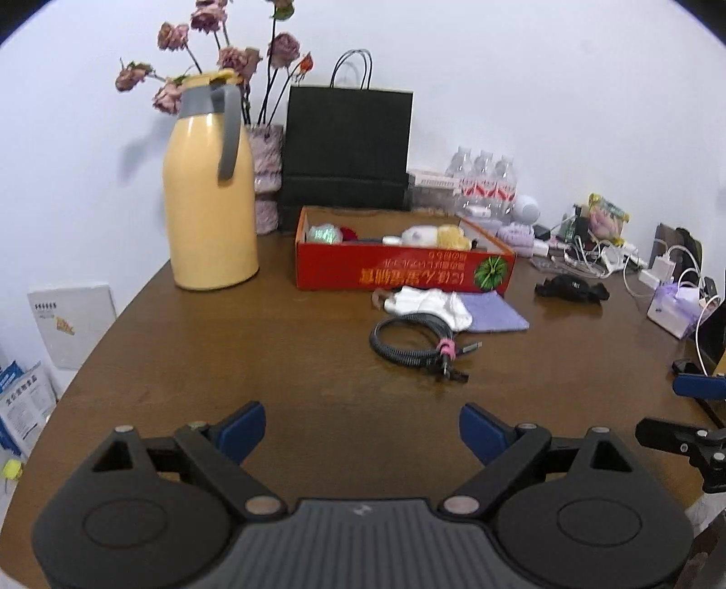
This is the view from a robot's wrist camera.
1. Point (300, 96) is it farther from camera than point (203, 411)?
Yes.
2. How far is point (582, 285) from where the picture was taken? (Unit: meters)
0.509
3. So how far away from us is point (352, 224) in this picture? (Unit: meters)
0.626
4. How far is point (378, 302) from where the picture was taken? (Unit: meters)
0.438
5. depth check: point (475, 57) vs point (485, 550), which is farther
point (475, 57)
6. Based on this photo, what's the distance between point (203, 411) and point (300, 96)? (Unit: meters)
0.595
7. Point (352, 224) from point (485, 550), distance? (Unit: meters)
0.627
